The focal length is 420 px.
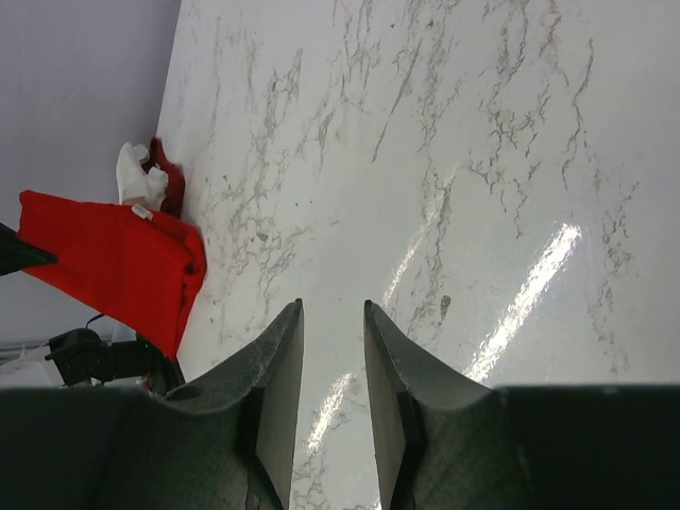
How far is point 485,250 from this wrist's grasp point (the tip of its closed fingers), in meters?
0.122

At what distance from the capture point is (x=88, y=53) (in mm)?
698

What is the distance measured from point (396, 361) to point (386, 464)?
0.021 meters

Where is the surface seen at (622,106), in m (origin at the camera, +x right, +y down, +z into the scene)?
(0.126, -0.066, 0.182)

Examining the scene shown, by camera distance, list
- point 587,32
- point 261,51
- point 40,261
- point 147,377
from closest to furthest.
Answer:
point 587,32, point 261,51, point 40,261, point 147,377

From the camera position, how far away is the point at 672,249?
0.548 ft

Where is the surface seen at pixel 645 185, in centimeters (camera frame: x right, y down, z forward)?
(13.0, -3.0, 17.4)

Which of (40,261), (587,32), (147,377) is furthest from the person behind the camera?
(147,377)

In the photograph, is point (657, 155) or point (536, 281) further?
point (536, 281)

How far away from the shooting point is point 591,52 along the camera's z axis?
0.632 feet

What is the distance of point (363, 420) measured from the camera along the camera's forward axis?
1.009ft

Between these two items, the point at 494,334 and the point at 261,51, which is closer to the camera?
the point at 494,334

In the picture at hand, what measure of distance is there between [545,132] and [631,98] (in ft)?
0.124

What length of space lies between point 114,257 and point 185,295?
124 millimetres

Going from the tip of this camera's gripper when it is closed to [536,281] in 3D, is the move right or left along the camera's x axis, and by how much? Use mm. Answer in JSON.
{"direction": "right", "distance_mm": 102}

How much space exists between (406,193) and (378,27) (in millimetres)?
131

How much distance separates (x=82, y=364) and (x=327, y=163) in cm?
53.9

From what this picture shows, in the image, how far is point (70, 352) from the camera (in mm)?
625

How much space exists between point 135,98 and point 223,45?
333mm

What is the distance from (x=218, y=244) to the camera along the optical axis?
529 millimetres

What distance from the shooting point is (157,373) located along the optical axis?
690 mm

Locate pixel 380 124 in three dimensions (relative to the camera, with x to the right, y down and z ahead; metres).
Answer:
(0.031, -0.095, 0.302)

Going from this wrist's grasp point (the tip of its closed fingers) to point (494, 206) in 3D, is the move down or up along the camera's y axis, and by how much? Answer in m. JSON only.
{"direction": "up", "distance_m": 0.048}

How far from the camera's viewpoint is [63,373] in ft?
2.035

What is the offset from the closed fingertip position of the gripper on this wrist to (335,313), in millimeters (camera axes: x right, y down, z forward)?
(0, 26, 188)

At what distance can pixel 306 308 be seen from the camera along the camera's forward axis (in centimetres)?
36.9

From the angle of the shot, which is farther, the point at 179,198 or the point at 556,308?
the point at 179,198
